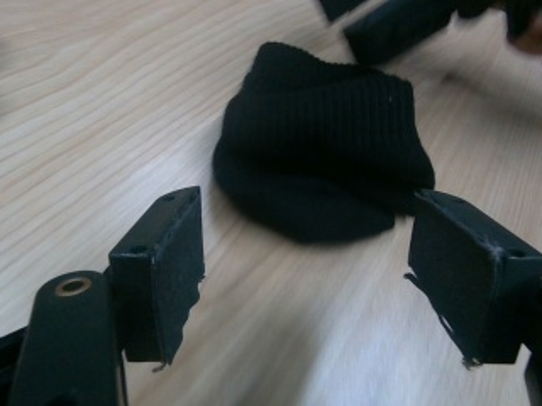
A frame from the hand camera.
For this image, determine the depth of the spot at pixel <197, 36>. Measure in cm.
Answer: 20.9 cm.
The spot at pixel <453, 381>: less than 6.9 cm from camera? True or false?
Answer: False.
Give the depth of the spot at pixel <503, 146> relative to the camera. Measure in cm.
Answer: 21.8 cm.
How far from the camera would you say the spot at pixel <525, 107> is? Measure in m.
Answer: 0.253 m.
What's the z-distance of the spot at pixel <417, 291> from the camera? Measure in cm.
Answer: 14.4 cm.
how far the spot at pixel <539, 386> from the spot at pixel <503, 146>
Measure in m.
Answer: 0.193 m.
